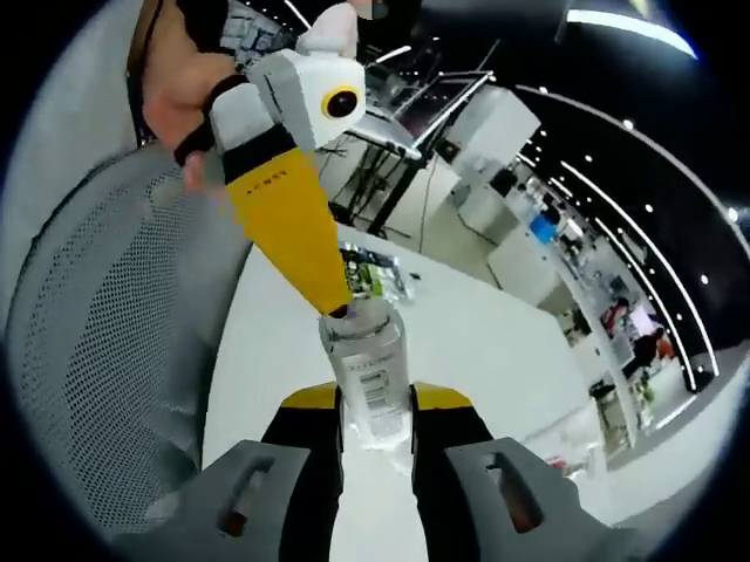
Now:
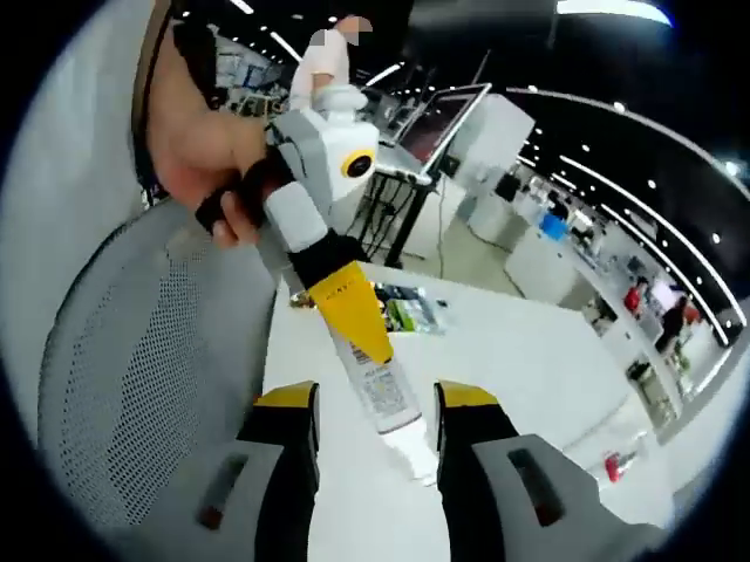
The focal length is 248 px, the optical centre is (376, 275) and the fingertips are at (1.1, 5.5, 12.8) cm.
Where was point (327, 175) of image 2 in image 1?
[305, 112]
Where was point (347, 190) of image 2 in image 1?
[329, 135]
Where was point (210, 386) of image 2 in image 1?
[174, 330]
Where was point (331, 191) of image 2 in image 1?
[310, 134]
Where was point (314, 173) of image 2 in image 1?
[290, 109]
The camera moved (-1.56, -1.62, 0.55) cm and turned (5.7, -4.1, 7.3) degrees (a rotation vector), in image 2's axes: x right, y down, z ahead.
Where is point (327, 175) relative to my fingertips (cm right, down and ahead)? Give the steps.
Match in image 1: (305, 112)
Lens distortion: too large to triangulate
Estimated depth: about 16.0 cm
Right of the camera: about -3.4 cm
Down from the camera: about -7.0 cm
Offset = (right, down, depth) - fingertips = (-3.4, -7.0, 16.0) - (1.1, 5.5, 12.8) = (-4.5, -12.5, 3.2) cm
Is that point where the fingertips would close? no
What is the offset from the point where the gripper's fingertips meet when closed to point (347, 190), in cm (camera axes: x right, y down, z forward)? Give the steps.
Match in image 1: (329, 135)
Lens distortion: too large to triangulate
Estimated depth: about 18.5 cm
Right of the camera: about -2.3 cm
Down from the camera: about -6.7 cm
Offset = (right, down, depth) - fingertips = (-2.3, -6.7, 18.5) - (1.1, 5.5, 12.8) = (-3.4, -12.2, 5.7) cm
Is that point where the fingertips would close? no
